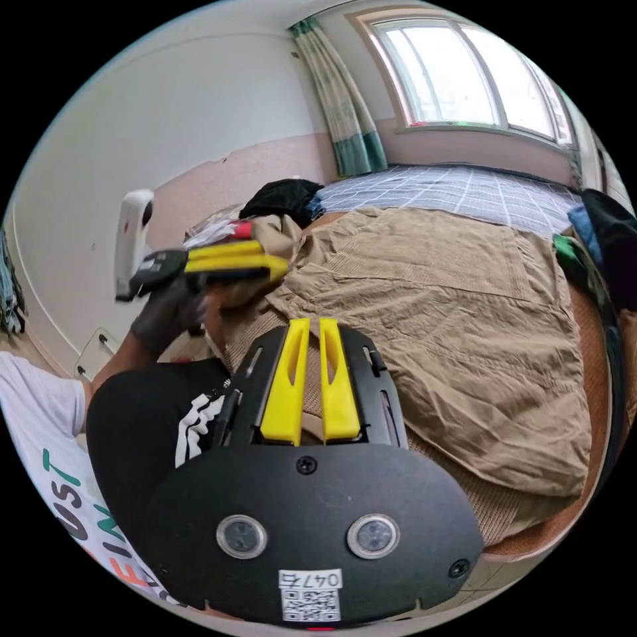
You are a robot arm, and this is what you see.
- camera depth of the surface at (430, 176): 109cm
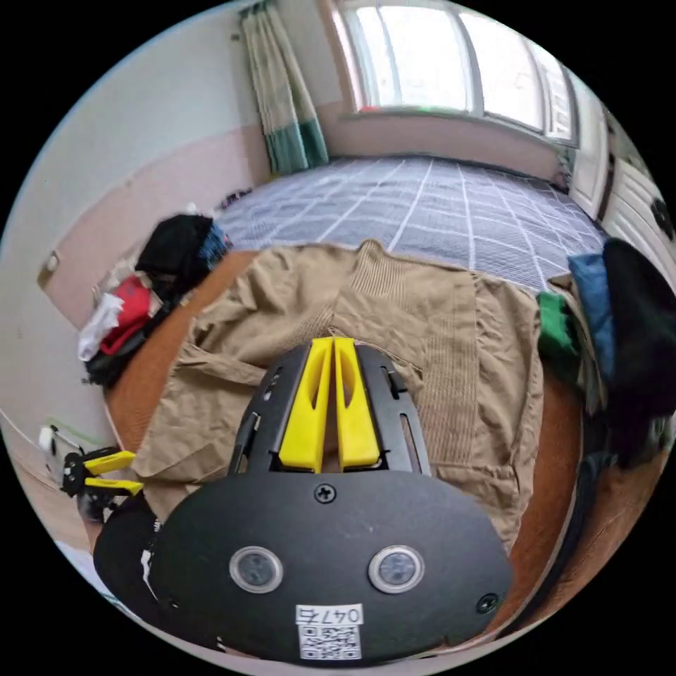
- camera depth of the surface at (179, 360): 37cm
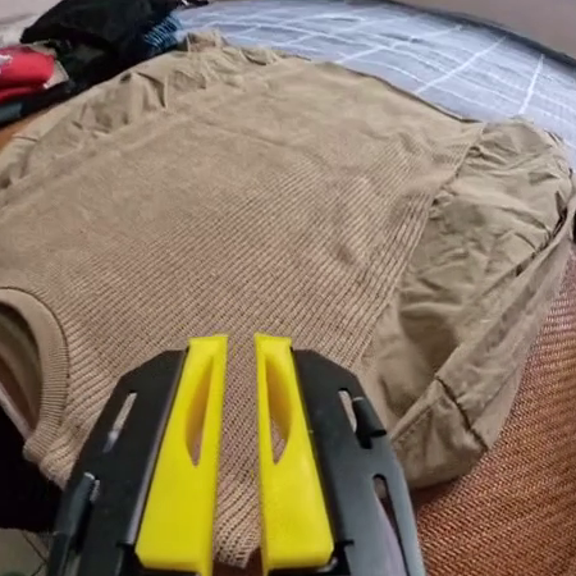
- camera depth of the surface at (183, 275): 34cm
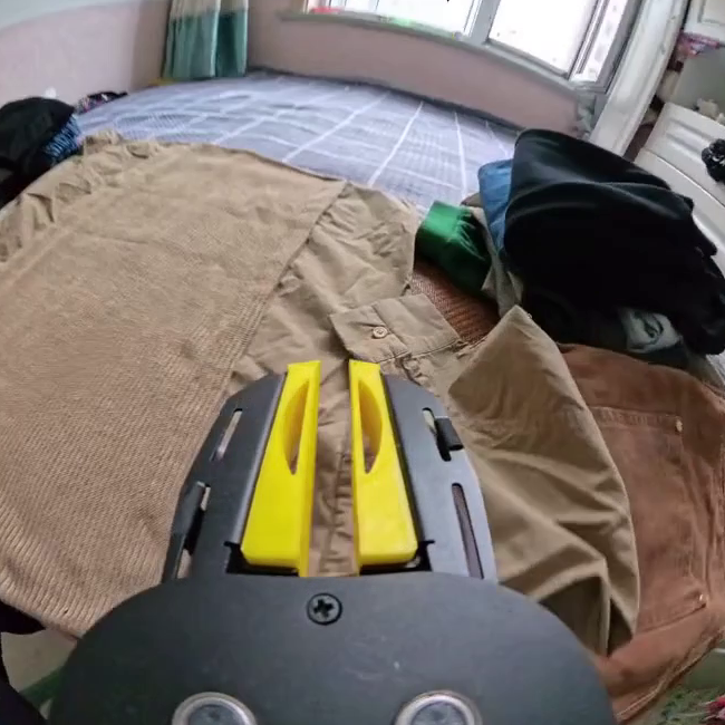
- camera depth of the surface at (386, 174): 73cm
